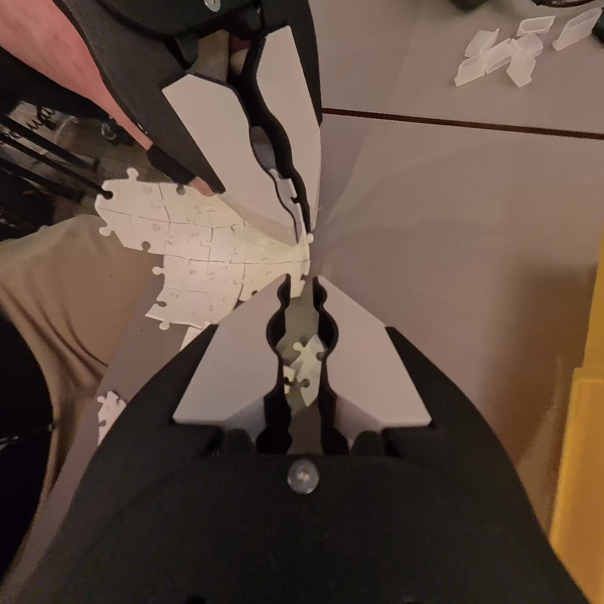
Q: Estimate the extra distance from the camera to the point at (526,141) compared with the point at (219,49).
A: Roughly 0.9 inches.
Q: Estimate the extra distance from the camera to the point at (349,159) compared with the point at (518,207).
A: Roughly 1.6 inches.
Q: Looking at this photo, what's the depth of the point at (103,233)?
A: Roughly 6.4 inches.
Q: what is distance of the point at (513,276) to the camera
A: Roughly 5.1 inches.
